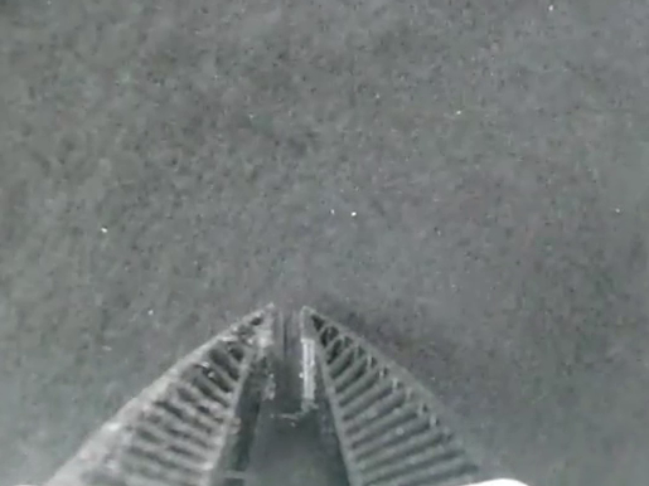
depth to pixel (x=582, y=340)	15 centimeters
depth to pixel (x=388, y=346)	14 centimeters
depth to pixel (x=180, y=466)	9 centimeters
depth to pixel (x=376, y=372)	11 centimeters
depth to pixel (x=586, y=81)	16 centimeters
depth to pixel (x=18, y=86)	13 centimeters
